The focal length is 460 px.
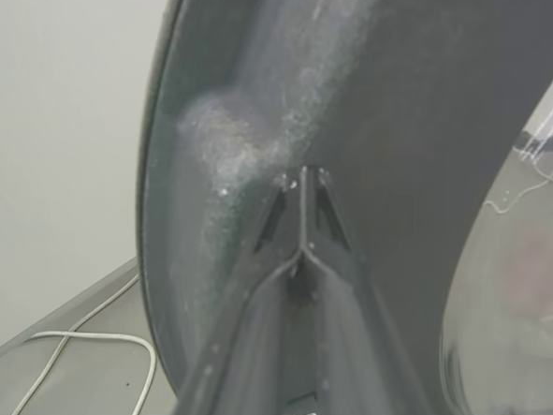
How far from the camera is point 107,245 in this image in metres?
0.81

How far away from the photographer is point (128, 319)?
90.1 centimetres

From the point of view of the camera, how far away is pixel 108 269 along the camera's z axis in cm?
84.9

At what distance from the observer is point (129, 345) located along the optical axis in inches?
33.88

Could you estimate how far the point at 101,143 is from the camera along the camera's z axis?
2.287 feet

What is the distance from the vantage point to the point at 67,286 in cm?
81.9
